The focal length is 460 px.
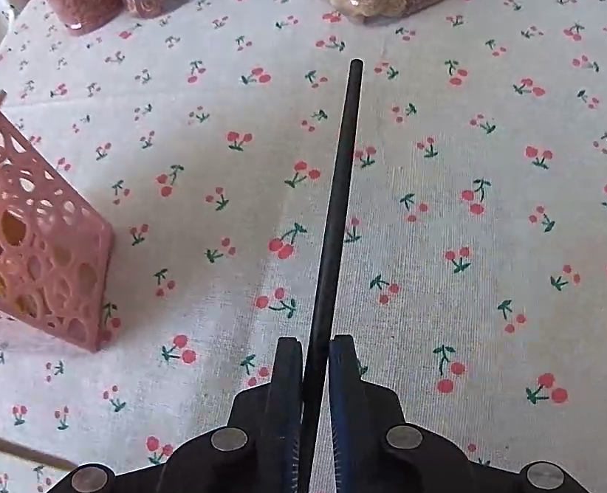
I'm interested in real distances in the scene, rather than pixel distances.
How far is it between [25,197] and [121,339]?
77 mm

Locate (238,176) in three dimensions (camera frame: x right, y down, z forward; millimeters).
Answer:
(-31, -34, 218)

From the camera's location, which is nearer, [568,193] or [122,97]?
[568,193]

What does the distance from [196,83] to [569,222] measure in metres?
0.213

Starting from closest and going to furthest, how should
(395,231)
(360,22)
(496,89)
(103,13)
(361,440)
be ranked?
(361,440) < (395,231) < (496,89) < (360,22) < (103,13)

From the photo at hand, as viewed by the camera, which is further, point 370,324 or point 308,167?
point 308,167

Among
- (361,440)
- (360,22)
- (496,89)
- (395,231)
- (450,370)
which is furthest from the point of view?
(360,22)

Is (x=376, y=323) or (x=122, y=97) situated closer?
(x=376, y=323)

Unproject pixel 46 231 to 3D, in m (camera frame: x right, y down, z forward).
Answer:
(-0.106, -0.006, 0.166)

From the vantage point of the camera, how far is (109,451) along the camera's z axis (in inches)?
6.75

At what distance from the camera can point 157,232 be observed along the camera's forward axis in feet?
0.700

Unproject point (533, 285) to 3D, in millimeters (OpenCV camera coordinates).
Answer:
(94, 16, 169)

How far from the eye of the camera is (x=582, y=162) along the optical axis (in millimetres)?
186

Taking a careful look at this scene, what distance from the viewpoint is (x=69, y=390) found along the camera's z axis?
0.187 metres

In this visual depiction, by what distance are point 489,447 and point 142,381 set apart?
14.4 cm

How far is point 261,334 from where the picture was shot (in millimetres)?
183

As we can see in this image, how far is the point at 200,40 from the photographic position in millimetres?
267

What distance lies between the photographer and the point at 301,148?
8.59 inches

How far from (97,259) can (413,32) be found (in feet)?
0.691

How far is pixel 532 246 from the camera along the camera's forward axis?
0.176m

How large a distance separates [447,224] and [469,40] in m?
0.120

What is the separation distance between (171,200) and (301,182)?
66 millimetres

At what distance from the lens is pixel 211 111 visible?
239mm
